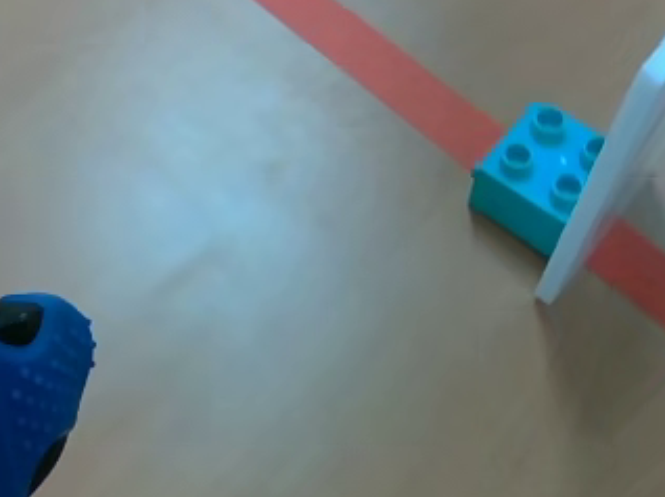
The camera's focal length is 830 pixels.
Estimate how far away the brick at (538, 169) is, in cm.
22.2
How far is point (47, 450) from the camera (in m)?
0.102
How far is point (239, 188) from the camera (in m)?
0.230
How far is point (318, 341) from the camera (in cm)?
21.6
